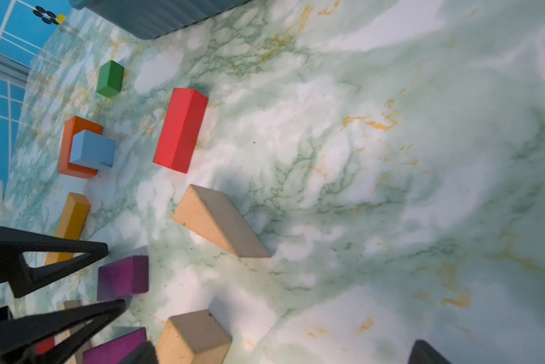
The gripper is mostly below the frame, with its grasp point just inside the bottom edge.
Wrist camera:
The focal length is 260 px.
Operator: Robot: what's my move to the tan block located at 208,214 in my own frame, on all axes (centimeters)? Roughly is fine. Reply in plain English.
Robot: Roughly 4 centimeters left, 2 centimeters up and 6 centimeters forward.
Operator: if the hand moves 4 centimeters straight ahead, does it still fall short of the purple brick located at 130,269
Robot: Yes
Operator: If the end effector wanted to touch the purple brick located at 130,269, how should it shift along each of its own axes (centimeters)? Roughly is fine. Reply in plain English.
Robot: In the gripper's frame, the offset from the fingertips to the purple brick located at 130,269 is 12 centimeters left, 5 centimeters down and 10 centimeters forward.
